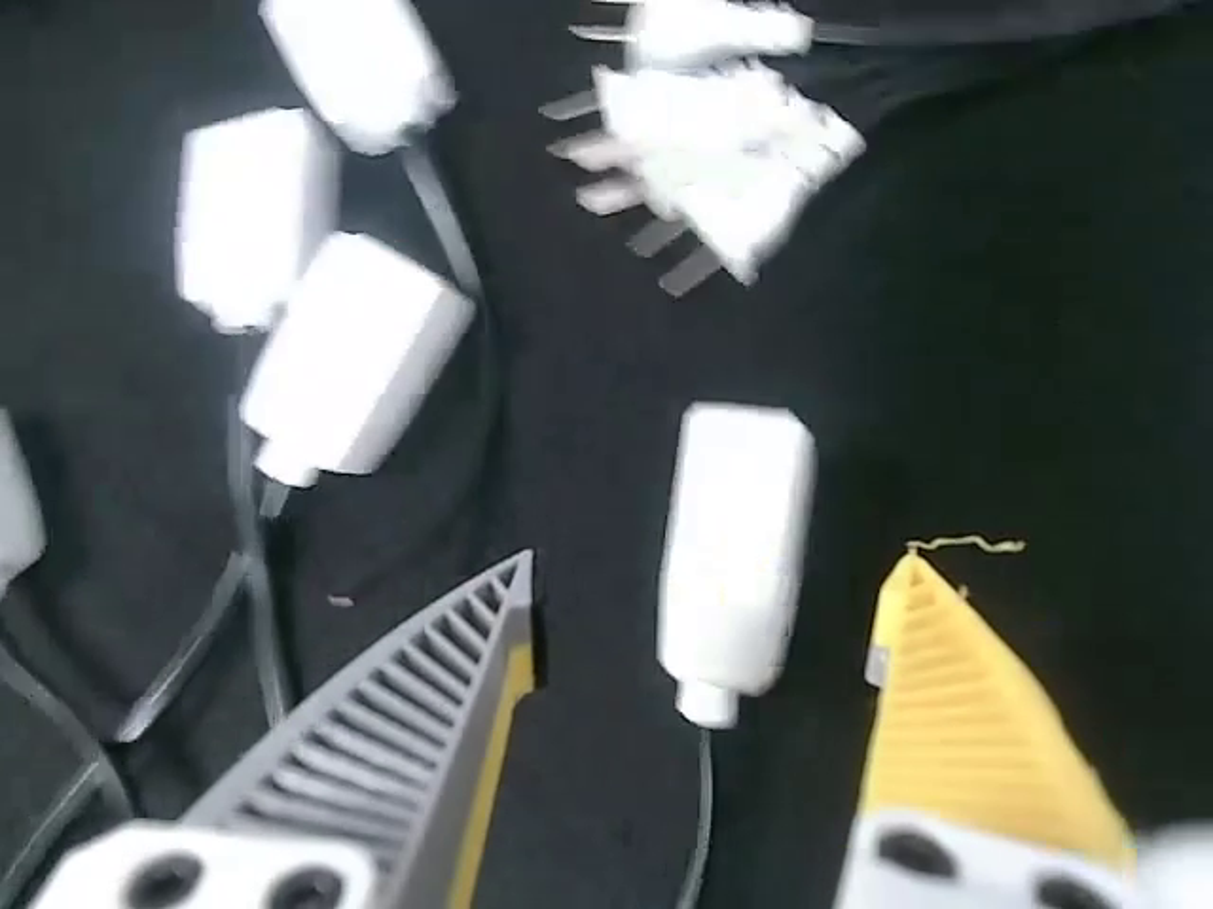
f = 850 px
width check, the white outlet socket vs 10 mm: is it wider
yes
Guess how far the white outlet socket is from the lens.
167 mm
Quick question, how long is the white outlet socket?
64 mm
